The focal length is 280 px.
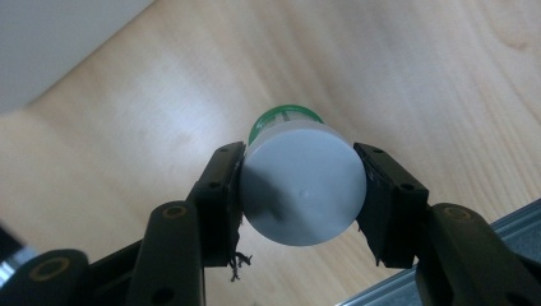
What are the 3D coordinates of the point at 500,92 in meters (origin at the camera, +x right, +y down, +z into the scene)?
(0.147, -0.039, 0.175)

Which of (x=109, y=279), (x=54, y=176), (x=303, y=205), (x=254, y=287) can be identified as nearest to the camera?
(x=109, y=279)

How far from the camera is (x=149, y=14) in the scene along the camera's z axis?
15.5 cm

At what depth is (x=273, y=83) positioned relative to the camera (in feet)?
0.556

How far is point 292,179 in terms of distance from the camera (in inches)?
3.35

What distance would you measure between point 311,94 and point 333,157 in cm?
9.6

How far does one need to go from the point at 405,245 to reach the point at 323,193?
0.087ft

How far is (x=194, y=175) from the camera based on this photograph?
0.187 meters

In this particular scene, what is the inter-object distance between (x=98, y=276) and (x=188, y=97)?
127 mm

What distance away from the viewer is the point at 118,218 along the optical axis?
19.5cm

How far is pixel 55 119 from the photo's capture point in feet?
0.566

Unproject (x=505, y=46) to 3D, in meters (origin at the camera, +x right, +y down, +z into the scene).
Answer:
(0.143, -0.065, 0.166)

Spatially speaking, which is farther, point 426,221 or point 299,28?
point 299,28

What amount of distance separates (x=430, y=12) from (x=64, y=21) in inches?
8.18

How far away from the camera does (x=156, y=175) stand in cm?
18.6

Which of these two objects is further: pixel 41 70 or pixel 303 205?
pixel 41 70

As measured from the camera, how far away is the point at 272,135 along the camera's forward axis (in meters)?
0.085
